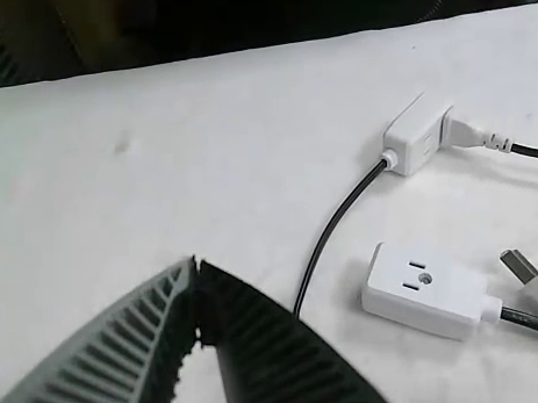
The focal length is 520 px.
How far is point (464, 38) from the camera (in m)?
0.404
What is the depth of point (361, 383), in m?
0.089
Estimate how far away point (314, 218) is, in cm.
29.5
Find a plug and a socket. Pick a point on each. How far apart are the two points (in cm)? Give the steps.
Plug: pixel (530, 270), depth ≈ 22.8 cm
Socket: pixel (425, 289), depth ≈ 22.7 cm
Gap across the image ≈ 4.6 cm
Depth gap = 22.8 − 22.7 = 0.1 cm
Straight-line distance = √(gap across the image² + depth gap²) = √(4.6² + 0.1²) = 4.6 cm
